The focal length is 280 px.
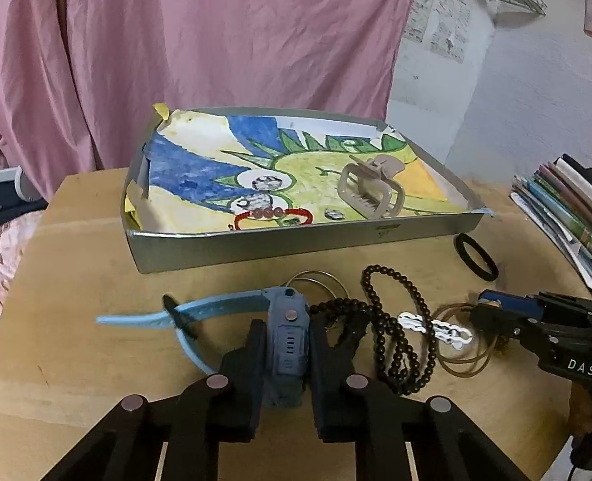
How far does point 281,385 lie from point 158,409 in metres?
0.049

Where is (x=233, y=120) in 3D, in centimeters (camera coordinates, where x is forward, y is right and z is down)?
(34.6, -8.3, -16.3)

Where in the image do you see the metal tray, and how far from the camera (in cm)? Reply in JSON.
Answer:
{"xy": [305, 242], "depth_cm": 19.3}

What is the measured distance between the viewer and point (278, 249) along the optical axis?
0.629ft

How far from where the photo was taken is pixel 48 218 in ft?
0.599

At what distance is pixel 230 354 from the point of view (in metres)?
0.091

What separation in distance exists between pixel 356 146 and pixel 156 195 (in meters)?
0.285

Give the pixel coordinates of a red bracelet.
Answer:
[268, 214]

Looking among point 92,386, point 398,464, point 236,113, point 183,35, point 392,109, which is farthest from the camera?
point 392,109

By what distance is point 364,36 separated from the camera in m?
0.635

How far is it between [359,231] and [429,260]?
83 millimetres

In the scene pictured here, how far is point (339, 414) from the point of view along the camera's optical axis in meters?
0.067

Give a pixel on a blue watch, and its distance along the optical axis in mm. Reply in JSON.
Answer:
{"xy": [288, 314], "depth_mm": 114}

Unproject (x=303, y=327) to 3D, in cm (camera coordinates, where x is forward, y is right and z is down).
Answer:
(11.1, 0.3, 3.6)

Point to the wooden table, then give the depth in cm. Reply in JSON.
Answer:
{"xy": [100, 360], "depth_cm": 11.7}

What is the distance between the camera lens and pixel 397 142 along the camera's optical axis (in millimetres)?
392

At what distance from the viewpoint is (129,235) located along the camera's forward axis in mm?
142

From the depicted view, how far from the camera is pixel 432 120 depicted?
3.210 feet

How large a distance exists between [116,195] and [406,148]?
381 millimetres

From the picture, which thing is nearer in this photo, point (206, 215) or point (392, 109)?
point (206, 215)

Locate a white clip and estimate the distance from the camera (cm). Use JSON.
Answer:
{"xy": [437, 326], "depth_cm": 17.0}

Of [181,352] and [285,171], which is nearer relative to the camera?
[181,352]
